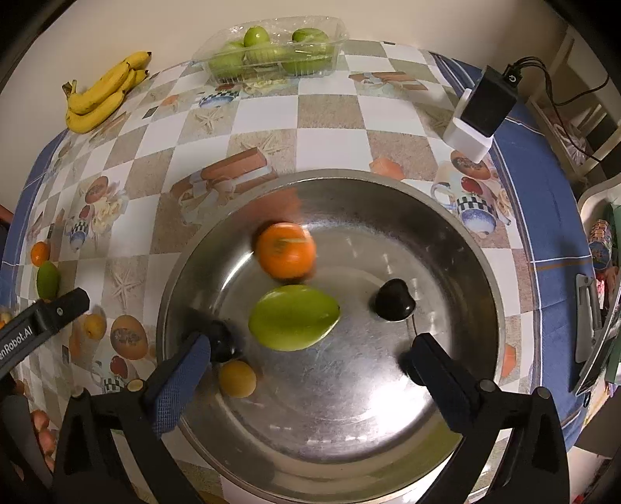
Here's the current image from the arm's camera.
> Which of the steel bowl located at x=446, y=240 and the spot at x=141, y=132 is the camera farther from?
The spot at x=141, y=132
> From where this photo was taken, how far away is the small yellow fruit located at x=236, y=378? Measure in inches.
5.3 in
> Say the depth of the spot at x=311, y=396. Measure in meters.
0.148 m
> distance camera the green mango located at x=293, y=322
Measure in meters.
0.128 m
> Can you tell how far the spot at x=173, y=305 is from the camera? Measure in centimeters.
13.7 cm
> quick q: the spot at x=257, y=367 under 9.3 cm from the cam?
Nope
